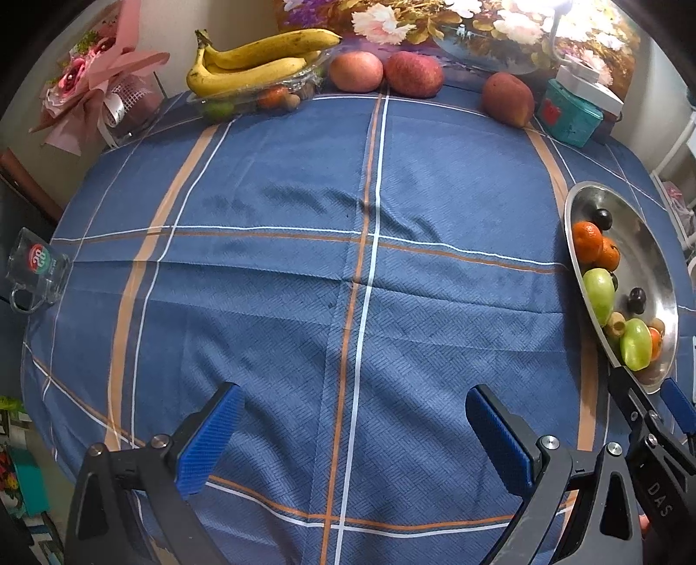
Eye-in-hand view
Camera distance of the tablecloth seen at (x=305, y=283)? Approximately 0.195 m.
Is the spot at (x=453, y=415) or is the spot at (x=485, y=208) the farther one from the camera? The spot at (x=485, y=208) is more distant.
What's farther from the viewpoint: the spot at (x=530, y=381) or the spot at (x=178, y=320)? The spot at (x=178, y=320) sits farther back.
